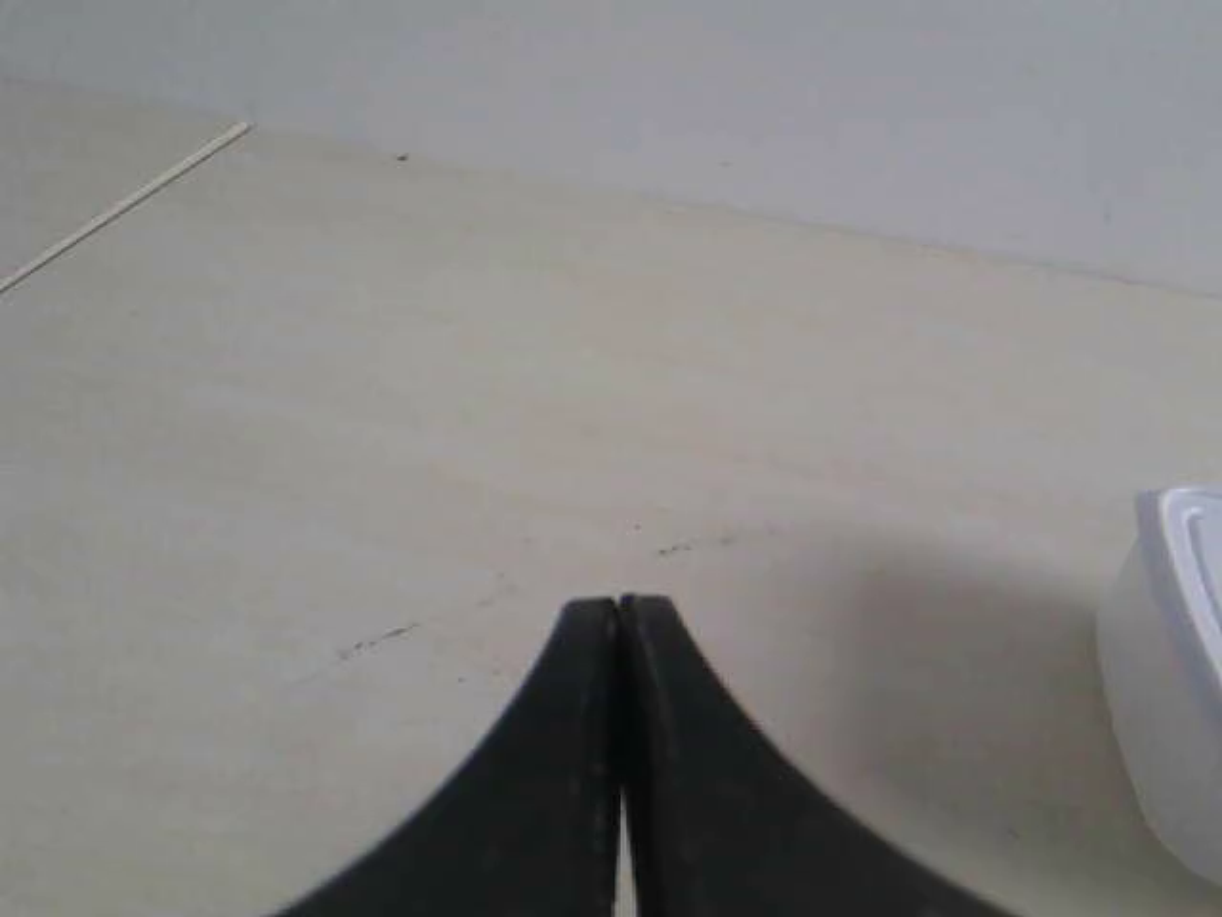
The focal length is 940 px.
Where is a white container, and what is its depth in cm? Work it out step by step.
Pixel: (1159, 744)
Opposite edges: (1159, 491), (1159, 837)
Size in the image = 837 - 491 = 346 px
Real size: about 11.3 cm
Depth = focal length * real size / size in the image = 940 * 11.3 / 346 = 30.7 cm
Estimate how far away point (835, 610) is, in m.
0.362
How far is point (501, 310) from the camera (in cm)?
51.0
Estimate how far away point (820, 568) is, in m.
0.379
